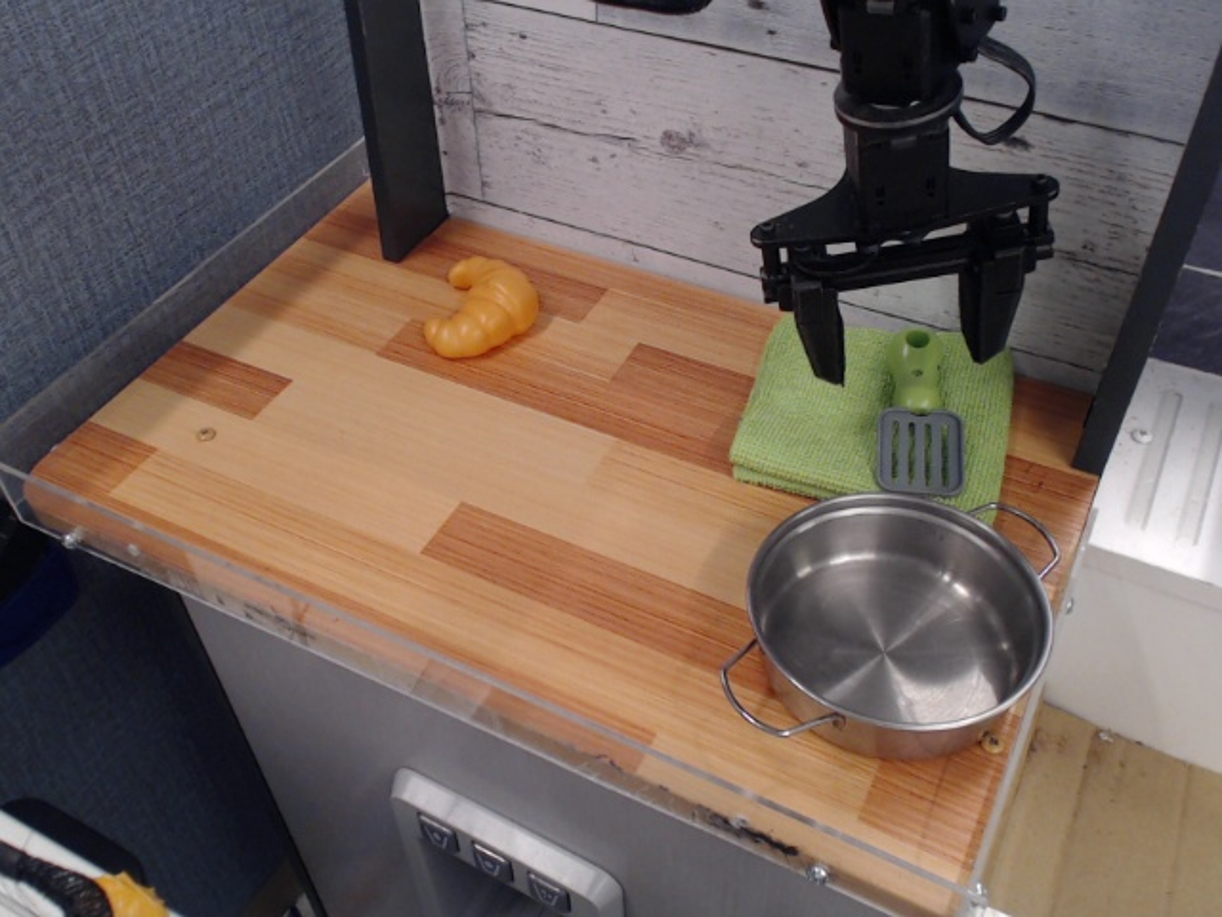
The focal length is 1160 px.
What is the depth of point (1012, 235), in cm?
40.0
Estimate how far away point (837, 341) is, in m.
0.423
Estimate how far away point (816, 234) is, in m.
0.399
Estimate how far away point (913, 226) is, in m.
0.391
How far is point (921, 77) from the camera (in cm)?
34.9
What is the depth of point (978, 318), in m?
0.423
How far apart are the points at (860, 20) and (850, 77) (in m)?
0.019
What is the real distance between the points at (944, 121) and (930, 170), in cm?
2.1
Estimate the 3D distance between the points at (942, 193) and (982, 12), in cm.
5.7
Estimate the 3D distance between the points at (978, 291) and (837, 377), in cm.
5.9
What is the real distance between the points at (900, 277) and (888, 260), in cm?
0.9
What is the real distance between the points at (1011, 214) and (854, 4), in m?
0.102
